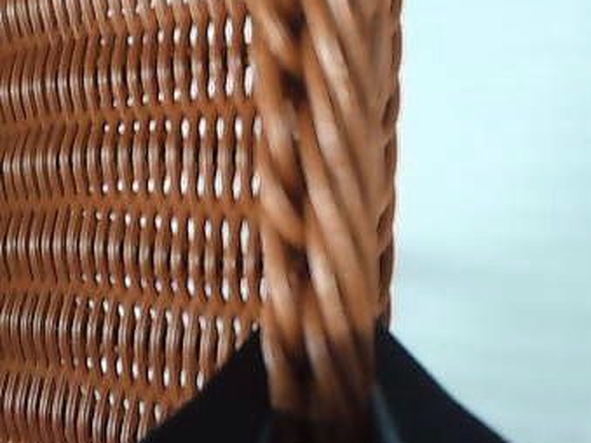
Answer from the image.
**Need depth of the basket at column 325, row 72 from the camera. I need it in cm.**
9.8

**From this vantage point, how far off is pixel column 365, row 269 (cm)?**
10.1

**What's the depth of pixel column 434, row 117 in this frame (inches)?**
12.2

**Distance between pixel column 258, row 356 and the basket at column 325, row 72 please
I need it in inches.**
1.6

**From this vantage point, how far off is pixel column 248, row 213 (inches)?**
7.3

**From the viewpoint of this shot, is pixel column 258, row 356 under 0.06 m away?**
No.

